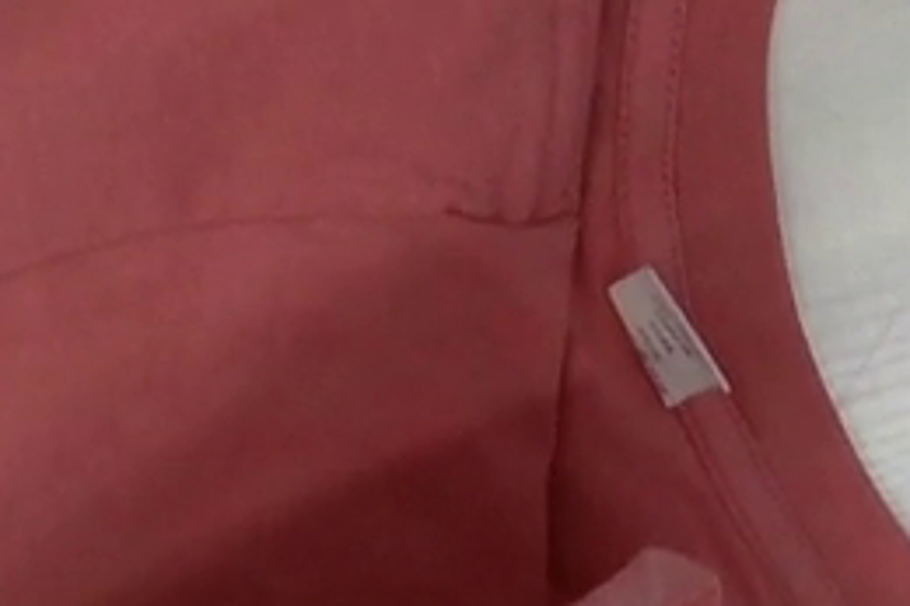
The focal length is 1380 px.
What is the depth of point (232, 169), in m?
0.248
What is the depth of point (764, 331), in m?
0.257
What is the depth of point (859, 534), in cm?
27.0
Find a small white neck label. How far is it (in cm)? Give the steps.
Location: (670, 352)
Edges: (630, 274), (696, 394)
Apparent size = sqrt((696 - 630)^2 + (394 - 274)^2) = 137 px
True size: about 2.6 cm
Distance = focal length * true size / apparent size = 1380 * 2.6 / 137 = 26.2 cm
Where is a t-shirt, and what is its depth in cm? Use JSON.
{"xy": [127, 299], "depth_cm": 25.8}
